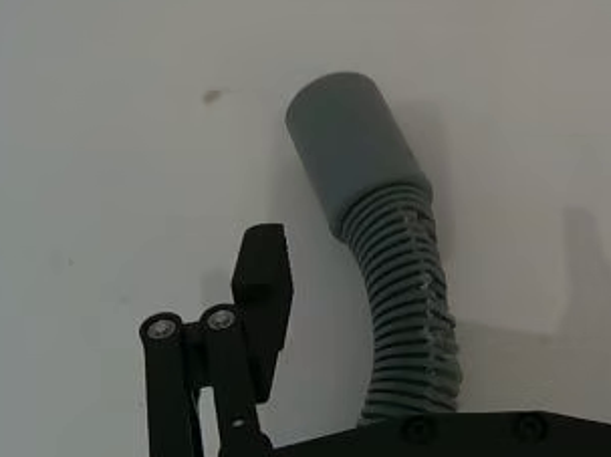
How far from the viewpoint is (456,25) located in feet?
0.86

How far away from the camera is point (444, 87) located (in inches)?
9.80

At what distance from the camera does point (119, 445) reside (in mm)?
212

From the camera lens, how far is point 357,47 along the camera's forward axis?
0.874ft

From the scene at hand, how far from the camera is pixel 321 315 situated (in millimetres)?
218

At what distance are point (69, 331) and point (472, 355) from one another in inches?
4.38

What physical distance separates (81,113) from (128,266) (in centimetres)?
6.7

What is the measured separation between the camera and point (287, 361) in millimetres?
213

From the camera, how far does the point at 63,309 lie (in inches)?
9.35

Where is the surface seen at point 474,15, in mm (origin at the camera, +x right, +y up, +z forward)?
(58, 73, 263)

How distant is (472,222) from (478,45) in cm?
7.0

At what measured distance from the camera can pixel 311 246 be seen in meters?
0.23

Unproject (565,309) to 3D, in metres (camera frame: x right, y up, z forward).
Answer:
(0.067, -0.021, 0.201)

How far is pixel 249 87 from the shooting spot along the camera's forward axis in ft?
0.88

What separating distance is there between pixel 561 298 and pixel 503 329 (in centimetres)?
1.8

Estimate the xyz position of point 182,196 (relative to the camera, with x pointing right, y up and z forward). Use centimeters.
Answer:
(-3.7, 1.0, 25.0)

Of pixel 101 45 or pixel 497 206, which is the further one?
pixel 101 45

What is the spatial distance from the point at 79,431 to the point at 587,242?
0.463ft

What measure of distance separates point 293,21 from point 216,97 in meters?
0.04

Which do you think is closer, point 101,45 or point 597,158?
point 597,158

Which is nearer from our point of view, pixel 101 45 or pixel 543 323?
pixel 543 323
